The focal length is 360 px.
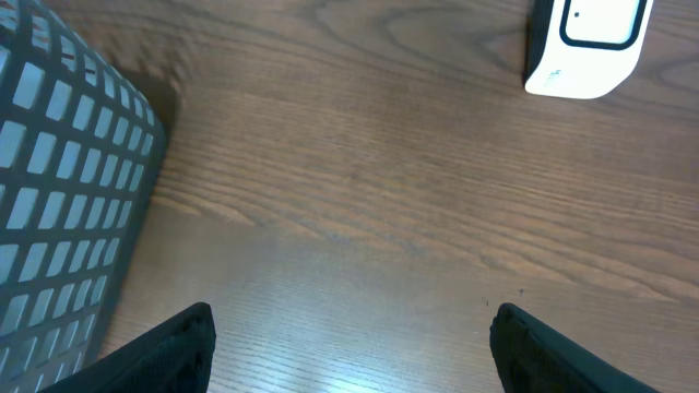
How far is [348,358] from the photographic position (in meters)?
0.364

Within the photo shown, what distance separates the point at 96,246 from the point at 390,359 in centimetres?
29.3

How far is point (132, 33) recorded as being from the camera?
0.413m

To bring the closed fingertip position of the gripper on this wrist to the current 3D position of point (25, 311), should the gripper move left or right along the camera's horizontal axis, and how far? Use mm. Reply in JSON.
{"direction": "left", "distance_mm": 225}

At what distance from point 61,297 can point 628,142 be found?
1.835 feet

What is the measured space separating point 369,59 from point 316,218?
190 millimetres

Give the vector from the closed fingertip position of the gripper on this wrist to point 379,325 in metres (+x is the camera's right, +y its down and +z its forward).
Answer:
(0.029, 0.101, 0.272)

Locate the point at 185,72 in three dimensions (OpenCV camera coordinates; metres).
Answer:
(-0.192, -0.142, 0.405)

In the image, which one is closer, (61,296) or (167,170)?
(61,296)

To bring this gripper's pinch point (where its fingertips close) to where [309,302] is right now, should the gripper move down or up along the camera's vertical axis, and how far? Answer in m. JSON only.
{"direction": "down", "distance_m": 0.078}

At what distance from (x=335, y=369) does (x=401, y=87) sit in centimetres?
31.0

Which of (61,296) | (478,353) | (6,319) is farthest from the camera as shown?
(478,353)

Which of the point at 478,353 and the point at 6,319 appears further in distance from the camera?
the point at 478,353

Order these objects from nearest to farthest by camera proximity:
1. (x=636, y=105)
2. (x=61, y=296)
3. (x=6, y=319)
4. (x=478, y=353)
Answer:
1. (x=6, y=319)
2. (x=61, y=296)
3. (x=478, y=353)
4. (x=636, y=105)

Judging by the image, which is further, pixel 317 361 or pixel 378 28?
pixel 378 28

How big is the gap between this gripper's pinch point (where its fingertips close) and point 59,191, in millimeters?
254

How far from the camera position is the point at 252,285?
0.375 metres

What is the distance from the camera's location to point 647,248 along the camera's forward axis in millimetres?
372

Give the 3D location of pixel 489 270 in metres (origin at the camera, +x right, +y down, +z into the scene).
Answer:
(0.144, 0.078, 0.372)

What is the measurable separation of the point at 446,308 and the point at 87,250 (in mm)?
333

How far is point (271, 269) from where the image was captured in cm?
37.7

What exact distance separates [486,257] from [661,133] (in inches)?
9.41

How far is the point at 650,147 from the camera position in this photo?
1.261 ft

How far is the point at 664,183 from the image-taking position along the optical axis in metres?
0.379

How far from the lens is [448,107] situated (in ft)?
1.293

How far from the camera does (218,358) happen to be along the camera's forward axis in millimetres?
367

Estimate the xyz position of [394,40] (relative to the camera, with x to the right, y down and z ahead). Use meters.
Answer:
(0.048, -0.178, 0.405)
